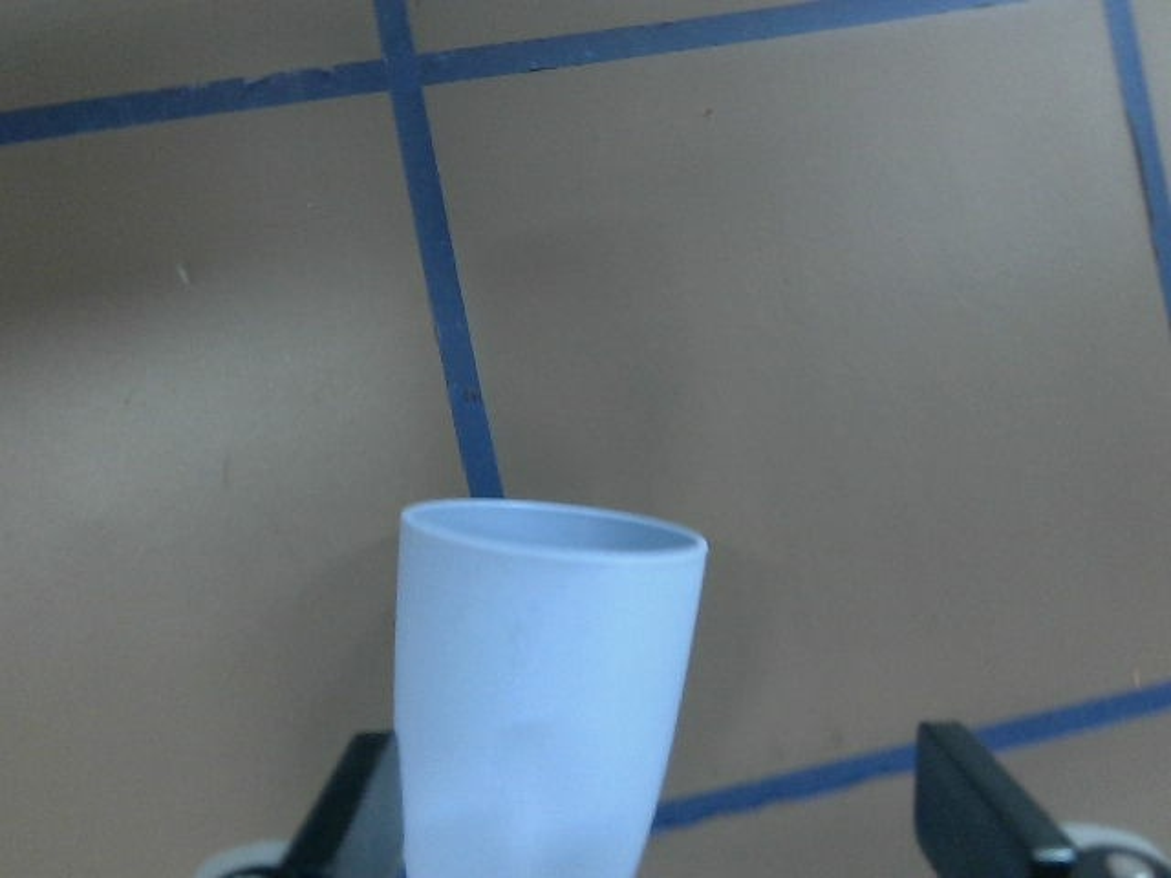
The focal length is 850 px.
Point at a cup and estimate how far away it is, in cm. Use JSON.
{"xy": [546, 617], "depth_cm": 18.3}
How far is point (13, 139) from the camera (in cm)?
24.8
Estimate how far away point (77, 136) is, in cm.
25.0
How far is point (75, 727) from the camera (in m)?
0.244
